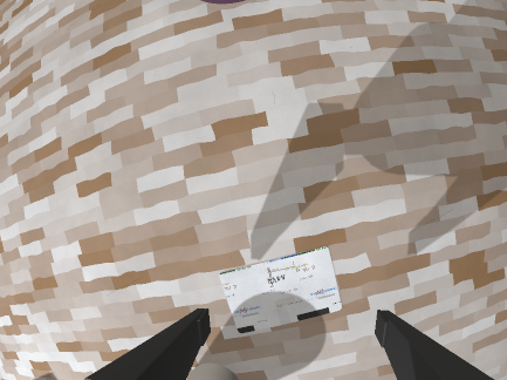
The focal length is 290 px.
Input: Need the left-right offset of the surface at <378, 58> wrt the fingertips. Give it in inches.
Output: My estimate is 3 inches right.
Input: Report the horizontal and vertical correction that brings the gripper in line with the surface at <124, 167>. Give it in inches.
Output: 5 inches left and 4 inches up to line up with the surface at <124, 167>.
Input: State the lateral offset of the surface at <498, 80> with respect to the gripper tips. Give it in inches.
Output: Something like 7 inches right.
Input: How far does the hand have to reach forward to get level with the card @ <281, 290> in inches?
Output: Still 2 inches.
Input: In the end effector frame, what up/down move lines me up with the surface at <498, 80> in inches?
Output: Nudge it 7 inches up.
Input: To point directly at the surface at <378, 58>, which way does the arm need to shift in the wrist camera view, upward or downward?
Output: Camera frame says up.
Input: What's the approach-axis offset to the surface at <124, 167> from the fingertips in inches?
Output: That'd be 2 inches.
